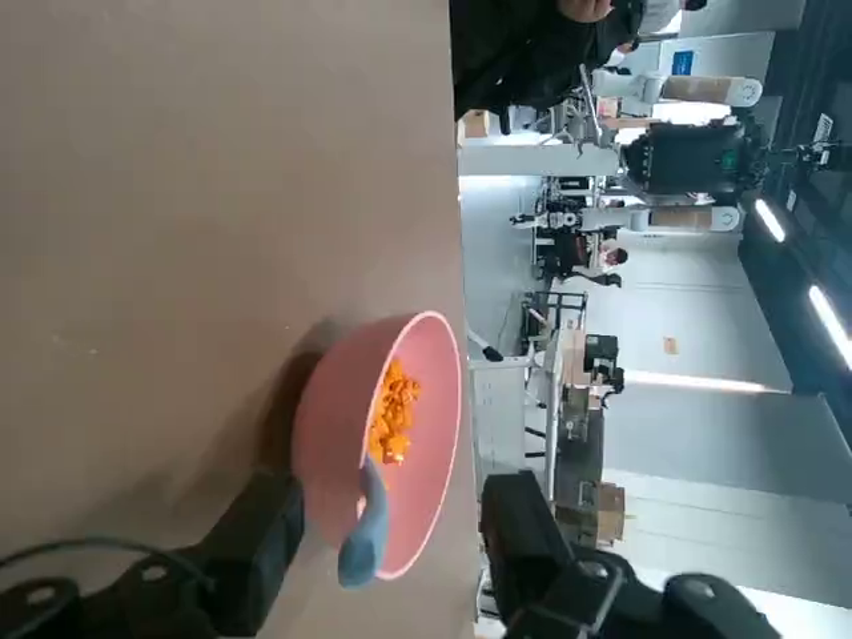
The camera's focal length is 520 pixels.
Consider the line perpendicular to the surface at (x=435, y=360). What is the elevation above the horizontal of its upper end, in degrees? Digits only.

15

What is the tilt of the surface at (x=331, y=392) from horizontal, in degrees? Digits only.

71

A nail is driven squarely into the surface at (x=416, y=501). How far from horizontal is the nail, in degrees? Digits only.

15

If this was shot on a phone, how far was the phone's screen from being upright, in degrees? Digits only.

19

